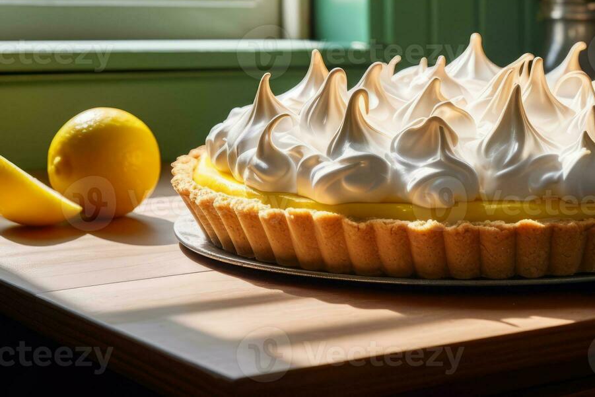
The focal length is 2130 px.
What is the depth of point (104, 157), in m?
1.184
